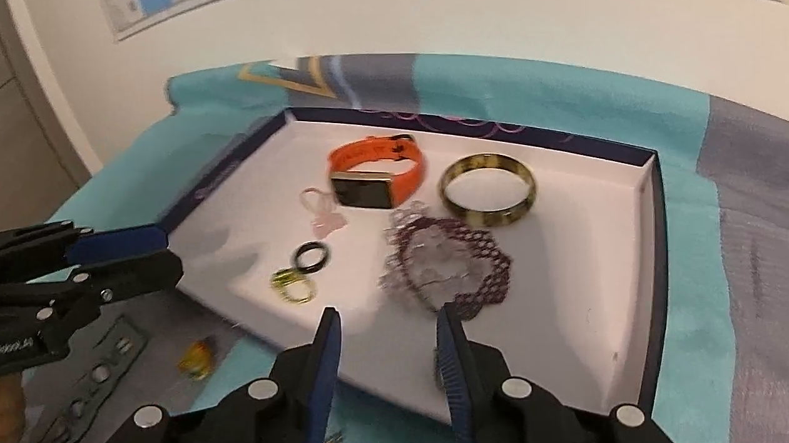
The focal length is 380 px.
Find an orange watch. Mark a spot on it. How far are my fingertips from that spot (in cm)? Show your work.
Where the fingertips would meet: at (390, 329), depth ~ 12.9 cm
Orange watch: at (365, 190), depth ~ 23.9 cm
Forward = object depth - fingertip depth = 23.9 - 12.9 = 11.0 cm
Right of the fingertips ~ -1.4 cm
Down from the fingertips ~ -5.7 cm
Total distance = sqrt(forward**2 + right**2 + down**2) = sqrt(11.0**2 + (-1.4)**2 + (-5.7)**2) = 12.5 cm
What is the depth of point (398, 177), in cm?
23.3
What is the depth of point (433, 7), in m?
0.29
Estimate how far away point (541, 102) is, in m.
0.28
